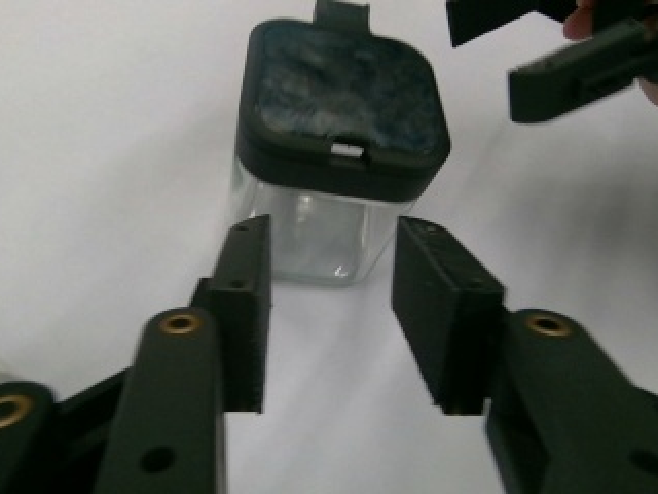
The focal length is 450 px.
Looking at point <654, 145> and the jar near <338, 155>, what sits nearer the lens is the jar near <338, 155>.
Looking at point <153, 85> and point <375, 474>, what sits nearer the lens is point <375, 474>.
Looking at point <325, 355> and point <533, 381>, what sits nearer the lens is point <533, 381>.
